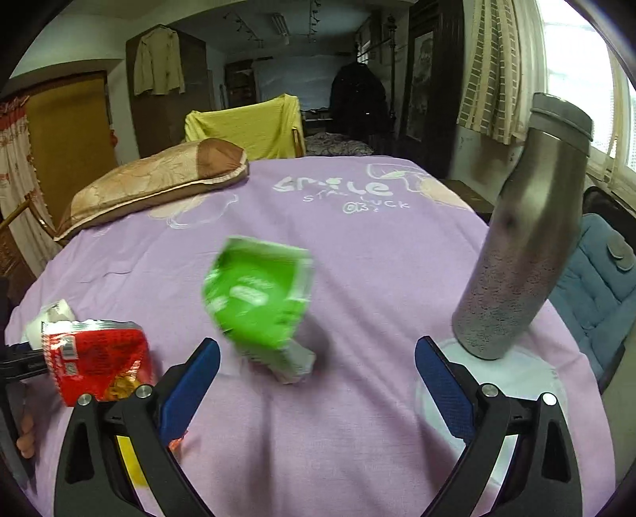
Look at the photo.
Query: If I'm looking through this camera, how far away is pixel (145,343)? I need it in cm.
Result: 16.0 centimetres.
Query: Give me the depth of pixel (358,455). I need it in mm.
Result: 124 millimetres.
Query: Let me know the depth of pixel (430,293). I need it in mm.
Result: 234 millimetres.
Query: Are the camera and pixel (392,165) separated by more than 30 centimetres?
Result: Yes.
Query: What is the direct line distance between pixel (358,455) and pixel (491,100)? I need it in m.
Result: 1.329 metres.
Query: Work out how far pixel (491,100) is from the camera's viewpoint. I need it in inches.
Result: 27.8 inches.
